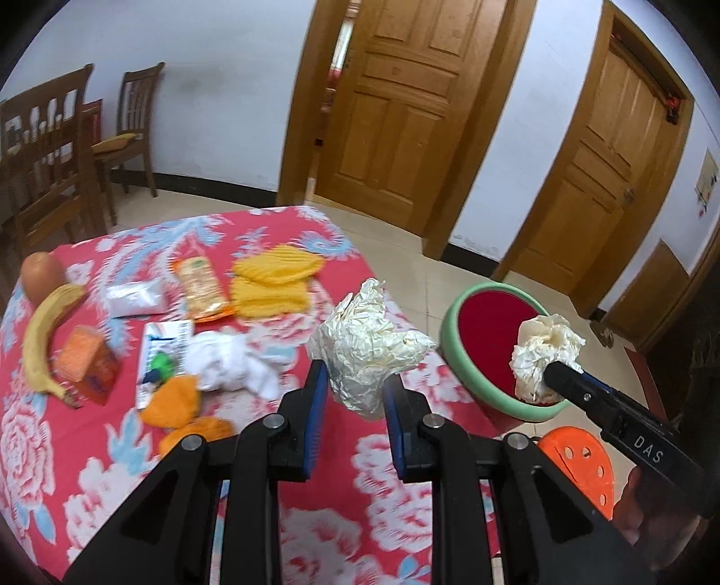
How far away from the viewer does the point at (391, 91) sit? Use cm. Just the number. Answer: 120.9
Do you think the point at (252, 373) or the point at (326, 193) is closer to the camera? Answer: point at (252, 373)
Along the viewing direction, how far away is the point at (409, 146)? Use cm. Just the number. Answer: 137.8
What's the extra depth of the point at (473, 140) beyond the point at (335, 362)? Use cm. Just the number. Answer: 95.4
the depth at the point at (313, 86)? Use cm. Just the number. Answer: 104.2
